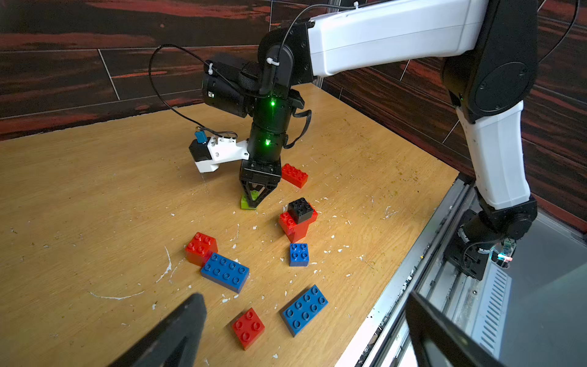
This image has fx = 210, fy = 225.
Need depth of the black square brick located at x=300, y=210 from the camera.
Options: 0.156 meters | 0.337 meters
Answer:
0.337 meters
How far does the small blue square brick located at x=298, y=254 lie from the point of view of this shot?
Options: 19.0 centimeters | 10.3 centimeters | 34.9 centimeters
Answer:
34.9 centimeters
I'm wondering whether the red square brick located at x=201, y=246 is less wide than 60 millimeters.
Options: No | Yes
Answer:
Yes
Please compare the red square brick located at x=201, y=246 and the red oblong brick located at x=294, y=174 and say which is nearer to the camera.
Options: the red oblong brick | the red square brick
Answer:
the red square brick
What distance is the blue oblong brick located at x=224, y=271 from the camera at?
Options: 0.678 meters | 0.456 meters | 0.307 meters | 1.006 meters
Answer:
0.307 meters
